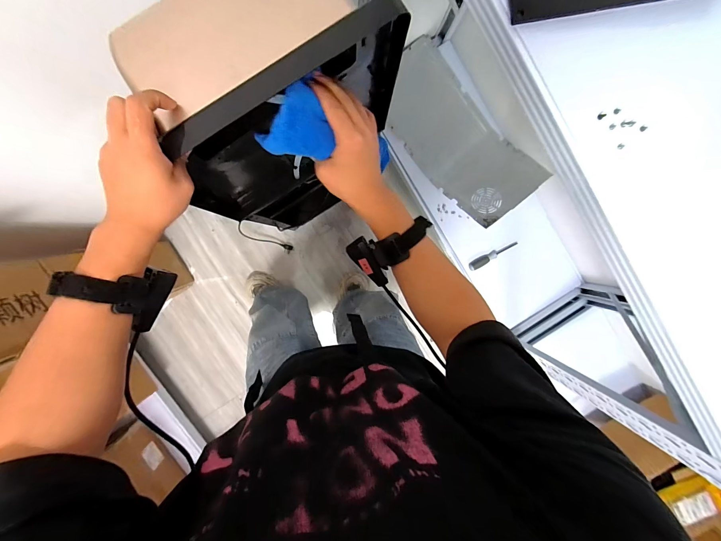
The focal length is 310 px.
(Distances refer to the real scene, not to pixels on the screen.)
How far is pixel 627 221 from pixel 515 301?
1.461 feet

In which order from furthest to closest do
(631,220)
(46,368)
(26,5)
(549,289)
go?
(549,289), (631,220), (26,5), (46,368)

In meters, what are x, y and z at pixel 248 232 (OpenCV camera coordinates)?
(-0.456, -0.154, 1.284)

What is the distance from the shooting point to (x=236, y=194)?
23.07 inches

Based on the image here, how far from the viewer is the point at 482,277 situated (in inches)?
50.82

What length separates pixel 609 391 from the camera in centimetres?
78.9

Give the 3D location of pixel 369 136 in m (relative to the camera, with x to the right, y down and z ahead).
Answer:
(0.010, -0.152, 0.356)

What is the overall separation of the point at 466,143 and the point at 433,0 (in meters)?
0.475

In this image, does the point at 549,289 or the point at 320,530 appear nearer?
the point at 320,530

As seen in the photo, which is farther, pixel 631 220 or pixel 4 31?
pixel 631 220

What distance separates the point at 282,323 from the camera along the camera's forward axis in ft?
2.793

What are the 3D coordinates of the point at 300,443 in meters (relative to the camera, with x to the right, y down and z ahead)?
(-0.058, 0.169, 0.307)

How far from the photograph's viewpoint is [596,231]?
492 millimetres

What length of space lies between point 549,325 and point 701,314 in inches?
20.77

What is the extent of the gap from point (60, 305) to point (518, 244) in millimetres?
1303

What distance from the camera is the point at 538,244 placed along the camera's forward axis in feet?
3.992

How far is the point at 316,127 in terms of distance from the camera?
33.8 centimetres

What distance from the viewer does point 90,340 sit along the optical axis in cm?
26.7

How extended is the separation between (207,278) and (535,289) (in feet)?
4.392

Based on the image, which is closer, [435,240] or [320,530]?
[320,530]

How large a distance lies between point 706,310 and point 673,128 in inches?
21.05

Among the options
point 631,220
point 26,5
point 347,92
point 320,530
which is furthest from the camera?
point 631,220

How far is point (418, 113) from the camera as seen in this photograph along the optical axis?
46.87 inches
